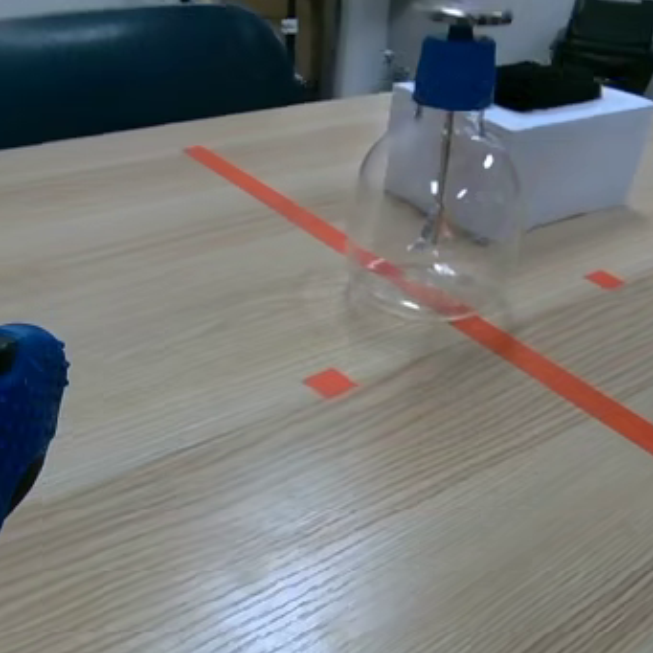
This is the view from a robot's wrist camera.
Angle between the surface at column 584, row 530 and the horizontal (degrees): 0
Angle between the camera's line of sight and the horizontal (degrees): 32
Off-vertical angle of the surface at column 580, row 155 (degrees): 0
